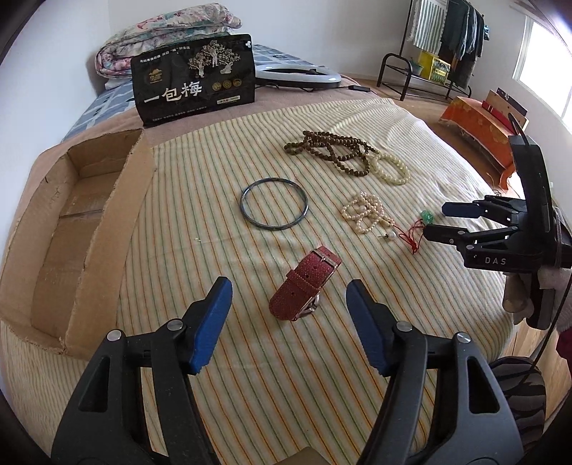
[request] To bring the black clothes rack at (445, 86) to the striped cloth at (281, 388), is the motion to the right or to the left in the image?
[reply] left
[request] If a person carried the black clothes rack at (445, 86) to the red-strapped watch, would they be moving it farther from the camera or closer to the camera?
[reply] closer
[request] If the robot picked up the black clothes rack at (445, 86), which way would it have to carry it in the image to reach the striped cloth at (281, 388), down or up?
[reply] down
